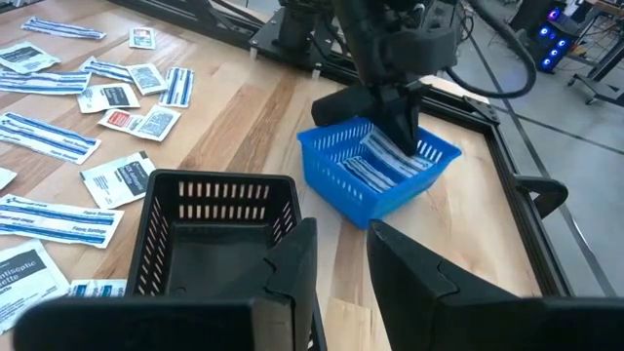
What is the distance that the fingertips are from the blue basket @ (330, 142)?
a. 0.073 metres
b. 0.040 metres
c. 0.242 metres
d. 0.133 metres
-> c
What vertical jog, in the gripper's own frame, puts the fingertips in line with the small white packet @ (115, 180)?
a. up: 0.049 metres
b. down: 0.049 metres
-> b
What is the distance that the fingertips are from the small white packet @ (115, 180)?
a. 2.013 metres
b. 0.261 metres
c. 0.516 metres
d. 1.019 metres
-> b
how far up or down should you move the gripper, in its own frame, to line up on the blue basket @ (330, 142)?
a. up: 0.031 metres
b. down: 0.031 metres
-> b
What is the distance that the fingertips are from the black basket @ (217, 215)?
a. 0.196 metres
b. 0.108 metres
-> a
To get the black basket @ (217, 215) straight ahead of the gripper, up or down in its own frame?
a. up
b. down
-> b
